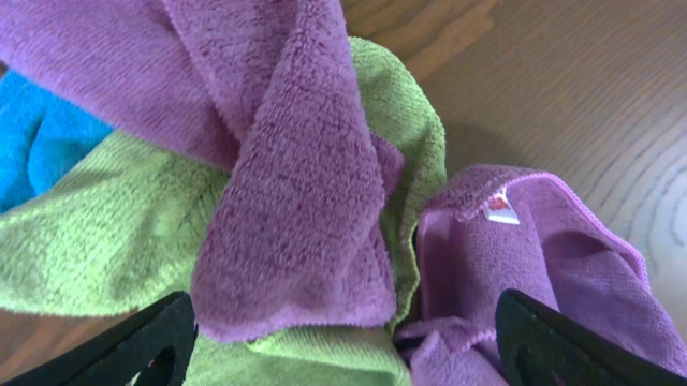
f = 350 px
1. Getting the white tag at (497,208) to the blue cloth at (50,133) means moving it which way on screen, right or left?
left
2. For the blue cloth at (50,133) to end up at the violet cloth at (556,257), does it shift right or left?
right
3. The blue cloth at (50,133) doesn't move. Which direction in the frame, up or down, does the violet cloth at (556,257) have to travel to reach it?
up
